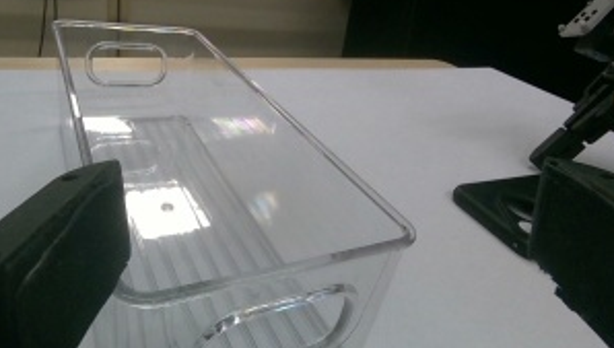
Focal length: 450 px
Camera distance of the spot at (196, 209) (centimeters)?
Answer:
26.6
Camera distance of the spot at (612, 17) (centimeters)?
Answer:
35.7
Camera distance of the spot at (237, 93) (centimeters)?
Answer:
26.3
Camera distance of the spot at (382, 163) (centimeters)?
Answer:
36.9
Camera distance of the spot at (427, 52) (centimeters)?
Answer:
153.0
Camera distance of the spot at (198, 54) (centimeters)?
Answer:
31.6
